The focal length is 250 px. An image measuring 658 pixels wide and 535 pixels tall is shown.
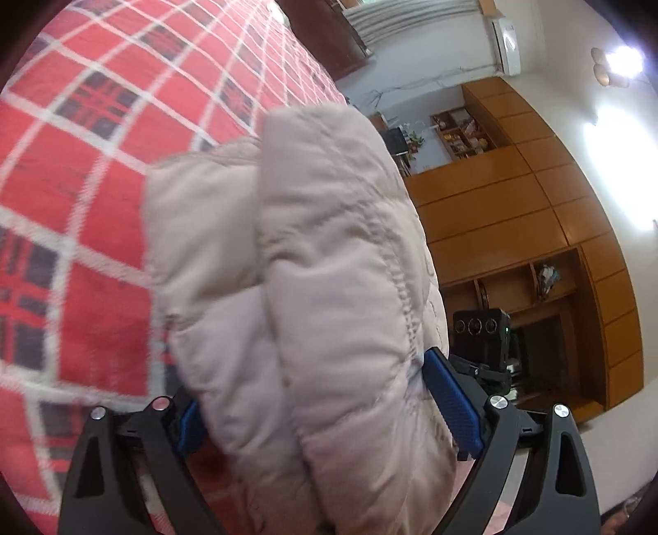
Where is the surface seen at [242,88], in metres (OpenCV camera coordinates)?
(-0.070, -0.156, 0.150)

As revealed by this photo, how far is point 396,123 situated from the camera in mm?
2493

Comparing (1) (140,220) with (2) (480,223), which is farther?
(2) (480,223)

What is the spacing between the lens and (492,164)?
1592mm

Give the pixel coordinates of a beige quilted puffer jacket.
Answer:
(329, 247)

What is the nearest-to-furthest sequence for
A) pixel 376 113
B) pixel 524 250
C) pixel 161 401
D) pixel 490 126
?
pixel 161 401 < pixel 524 250 < pixel 490 126 < pixel 376 113

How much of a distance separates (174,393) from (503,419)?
0.12 metres

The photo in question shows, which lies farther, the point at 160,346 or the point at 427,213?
the point at 427,213

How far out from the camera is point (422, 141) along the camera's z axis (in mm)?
2571

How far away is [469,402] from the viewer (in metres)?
0.08

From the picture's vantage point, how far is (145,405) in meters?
0.06

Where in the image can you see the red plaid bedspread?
[82, 164]

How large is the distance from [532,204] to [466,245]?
2.171 ft

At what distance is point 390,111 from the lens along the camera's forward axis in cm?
235.1

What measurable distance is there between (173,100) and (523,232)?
196.7 centimetres

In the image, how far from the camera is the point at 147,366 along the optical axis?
67mm

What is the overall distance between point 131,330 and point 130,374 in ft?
0.05

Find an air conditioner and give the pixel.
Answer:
(508, 42)

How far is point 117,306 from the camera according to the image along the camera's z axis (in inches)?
2.46

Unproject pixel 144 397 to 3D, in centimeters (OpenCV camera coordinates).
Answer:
(-6.3, 3.9, 6.3)
